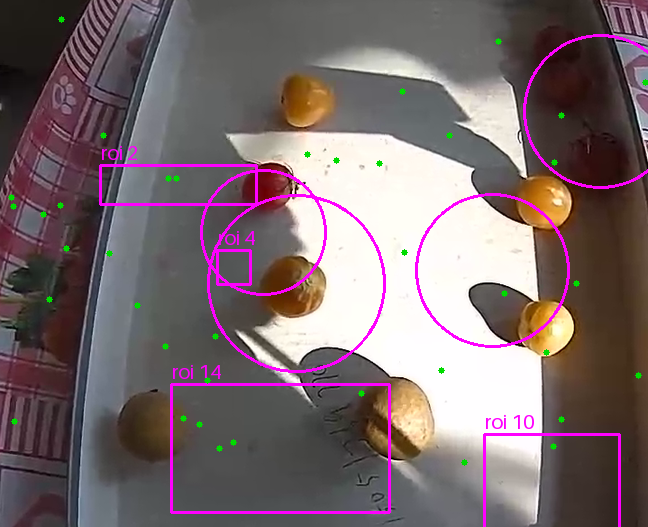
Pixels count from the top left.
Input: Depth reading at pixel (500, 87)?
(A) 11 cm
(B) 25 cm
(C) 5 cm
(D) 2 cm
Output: B
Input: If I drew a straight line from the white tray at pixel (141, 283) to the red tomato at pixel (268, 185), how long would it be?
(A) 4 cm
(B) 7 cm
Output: B
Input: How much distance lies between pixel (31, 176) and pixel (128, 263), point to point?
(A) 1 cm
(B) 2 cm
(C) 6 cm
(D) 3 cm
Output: C
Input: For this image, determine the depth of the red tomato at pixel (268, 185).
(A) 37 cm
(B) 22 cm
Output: B
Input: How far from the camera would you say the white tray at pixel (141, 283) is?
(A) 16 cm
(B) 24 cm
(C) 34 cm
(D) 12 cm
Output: B
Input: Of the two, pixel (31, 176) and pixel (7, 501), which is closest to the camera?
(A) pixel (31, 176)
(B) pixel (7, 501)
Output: B
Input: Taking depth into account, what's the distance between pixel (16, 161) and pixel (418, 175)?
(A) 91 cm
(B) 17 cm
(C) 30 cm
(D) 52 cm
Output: B
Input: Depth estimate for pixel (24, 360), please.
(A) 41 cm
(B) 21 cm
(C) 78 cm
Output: B
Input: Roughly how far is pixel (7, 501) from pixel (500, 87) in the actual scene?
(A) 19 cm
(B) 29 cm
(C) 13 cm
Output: B
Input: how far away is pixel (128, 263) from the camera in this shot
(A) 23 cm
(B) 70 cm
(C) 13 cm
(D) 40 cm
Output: A
